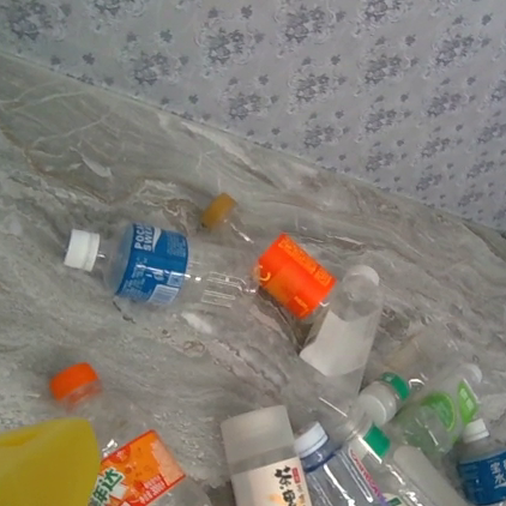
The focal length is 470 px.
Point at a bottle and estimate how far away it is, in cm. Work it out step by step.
Position in the image: (271, 491)
Edges: (235, 494), (303, 479)
Apparent span = sqrt((303 - 235)^2 + (494 - 479)^2) = 70 px
Physical span ≈ 5.4 cm
Distance from the camera = focal length * physical span / apparent span = 470 * 5.4 / 70 = 36.3 cm
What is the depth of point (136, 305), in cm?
41.6
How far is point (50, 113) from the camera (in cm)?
45.0
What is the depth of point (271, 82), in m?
0.553
